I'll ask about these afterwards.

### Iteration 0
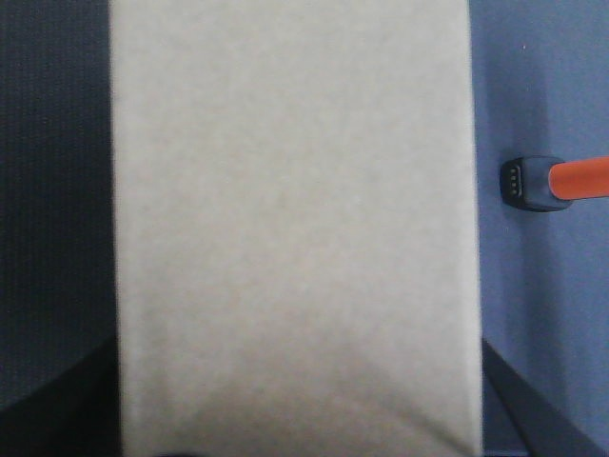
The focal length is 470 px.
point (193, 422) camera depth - 7.2 centimeters.
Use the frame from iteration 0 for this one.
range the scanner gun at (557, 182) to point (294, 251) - 28.8 centimeters.
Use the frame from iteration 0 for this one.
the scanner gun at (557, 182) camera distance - 30.4 centimeters.

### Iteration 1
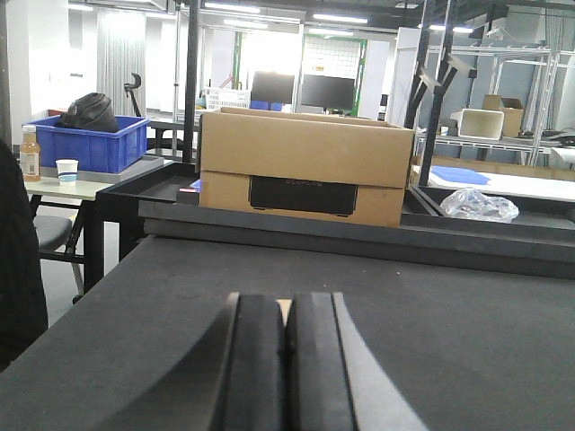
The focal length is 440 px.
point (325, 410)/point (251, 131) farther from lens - Point (251, 131).
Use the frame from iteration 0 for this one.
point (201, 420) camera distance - 7.2 centimeters.
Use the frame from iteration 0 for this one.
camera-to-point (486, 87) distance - 32.8 centimeters.

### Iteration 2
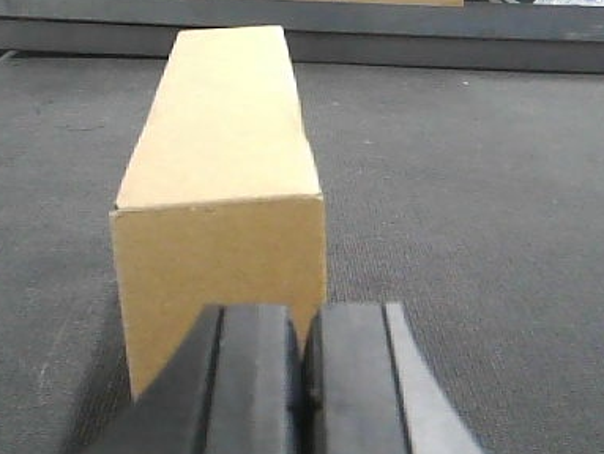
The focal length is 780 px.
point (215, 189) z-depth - 23.7 centimeters.
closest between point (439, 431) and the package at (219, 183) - Point (439, 431).
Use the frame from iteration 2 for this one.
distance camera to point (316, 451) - 8.6 centimeters.
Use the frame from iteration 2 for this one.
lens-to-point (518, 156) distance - 68.9 centimeters.
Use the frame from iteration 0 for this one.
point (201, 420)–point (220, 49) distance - 5.8 centimeters.
